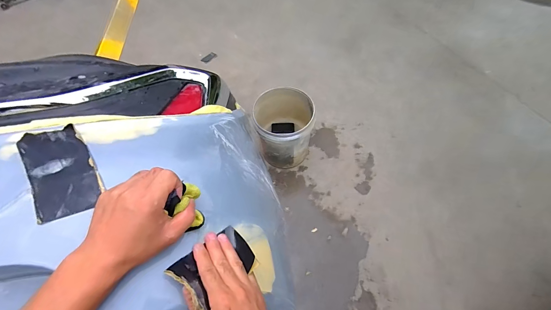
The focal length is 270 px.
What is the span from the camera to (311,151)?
1541mm

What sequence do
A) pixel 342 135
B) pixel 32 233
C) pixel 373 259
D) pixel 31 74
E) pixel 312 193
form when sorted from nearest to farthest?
pixel 32 233 → pixel 31 74 → pixel 373 259 → pixel 312 193 → pixel 342 135

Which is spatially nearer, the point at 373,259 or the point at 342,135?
the point at 373,259

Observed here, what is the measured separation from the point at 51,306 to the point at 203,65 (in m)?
1.962

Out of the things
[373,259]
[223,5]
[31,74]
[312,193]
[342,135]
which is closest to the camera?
[31,74]

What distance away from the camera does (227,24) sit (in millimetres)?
2009

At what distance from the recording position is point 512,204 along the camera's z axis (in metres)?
1.311

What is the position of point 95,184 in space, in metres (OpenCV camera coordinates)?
(-0.234, 0.039, 0.355)

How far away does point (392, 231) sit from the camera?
1.346 m

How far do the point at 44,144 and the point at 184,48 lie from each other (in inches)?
77.41

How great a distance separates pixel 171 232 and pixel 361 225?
3.965 ft

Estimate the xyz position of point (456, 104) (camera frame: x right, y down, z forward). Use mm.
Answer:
(1103, -306, 1668)

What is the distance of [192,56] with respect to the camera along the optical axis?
2.070m

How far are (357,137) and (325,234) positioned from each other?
0.594 m

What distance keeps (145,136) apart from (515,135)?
1.698 meters

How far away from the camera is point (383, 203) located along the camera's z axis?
1.405m

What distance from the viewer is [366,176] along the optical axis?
149.0cm

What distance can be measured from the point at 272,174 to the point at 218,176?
3.435ft

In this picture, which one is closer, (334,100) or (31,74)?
(31,74)

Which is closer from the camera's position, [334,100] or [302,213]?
[302,213]

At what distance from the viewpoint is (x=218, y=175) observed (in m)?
0.465

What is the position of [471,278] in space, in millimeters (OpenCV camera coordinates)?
(846, 534, 1179)

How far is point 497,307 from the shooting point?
1.093 m
